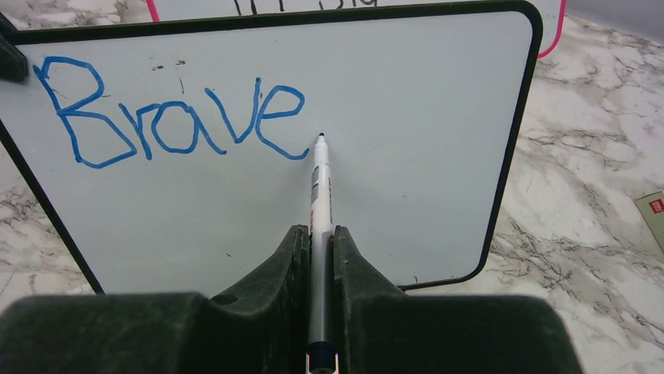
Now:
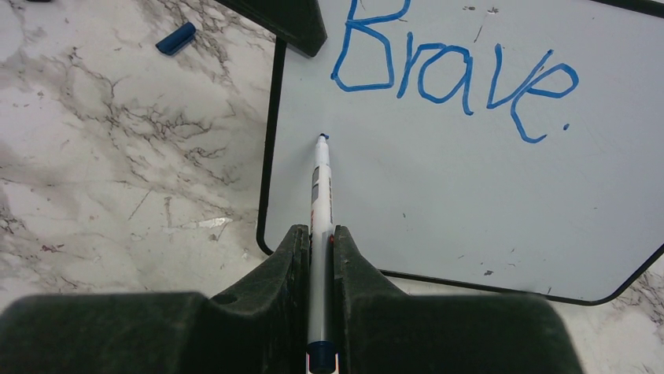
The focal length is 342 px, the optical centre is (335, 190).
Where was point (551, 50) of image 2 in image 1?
[258, 78]
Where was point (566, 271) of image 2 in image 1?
[415, 265]
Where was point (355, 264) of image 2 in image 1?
on the gripper
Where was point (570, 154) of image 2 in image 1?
[347, 162]
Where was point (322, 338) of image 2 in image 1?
moved
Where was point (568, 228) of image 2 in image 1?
[391, 227]
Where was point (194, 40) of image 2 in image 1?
hidden
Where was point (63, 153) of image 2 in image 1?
out of view
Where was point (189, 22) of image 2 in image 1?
hidden
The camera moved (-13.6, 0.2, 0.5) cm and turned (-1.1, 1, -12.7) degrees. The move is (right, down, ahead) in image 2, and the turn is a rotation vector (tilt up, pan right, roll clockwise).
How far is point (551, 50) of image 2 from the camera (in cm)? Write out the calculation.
In image 1: (258, 78)
Lens distortion: small
Corrected for the turn = (258, 78) rotated by (1.1, -1, 12.7) degrees = (279, 55)
Disparity in x = 279 - 551 = -272 px
Pixels from centre = 279 - 335 = -56 px
Depth = (focal length · move right - pixels from centre · move ahead) / disparity = (342 · (-13.6) - (-56) · 0.5) / (-272) = (-4651.2 - (-28)) / (-272) = -4623.2 / (-272) = 17.0 cm
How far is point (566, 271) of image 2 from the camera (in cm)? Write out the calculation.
In image 1: (415, 265)
Lens distortion: small
Corrected for the turn = (415, 265) rotated by (1.1, -1, 12.7) degrees = (391, 273)
Disparity in x = 391 - 566 = -175 px
Pixels from centre = 391 - 335 = 56 px
Depth = (focal length · move right - pixels from centre · move ahead) / disparity = (342 · (-13.6) - 56 · 0.5) / (-175) = (-4651.2 - 28) / (-175) = -4679.2 / (-175) = 26.7 cm
